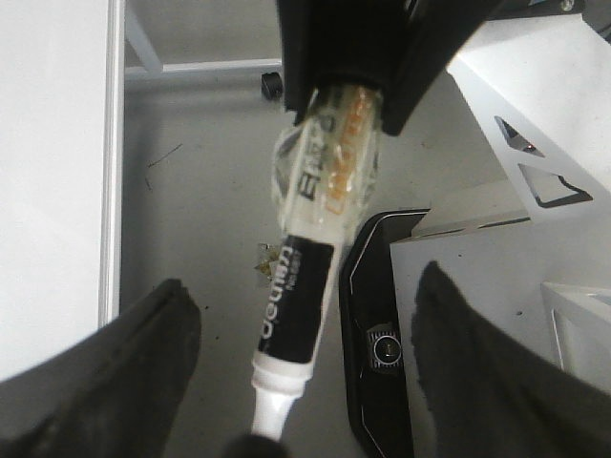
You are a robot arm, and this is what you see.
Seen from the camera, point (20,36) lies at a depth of 0.342 m.
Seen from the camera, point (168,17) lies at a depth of 1.139 m.
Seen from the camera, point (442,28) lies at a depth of 0.102 m.
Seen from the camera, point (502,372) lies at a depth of 0.074 m.
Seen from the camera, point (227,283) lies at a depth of 0.987 m.
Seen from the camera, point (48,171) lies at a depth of 0.343 m.
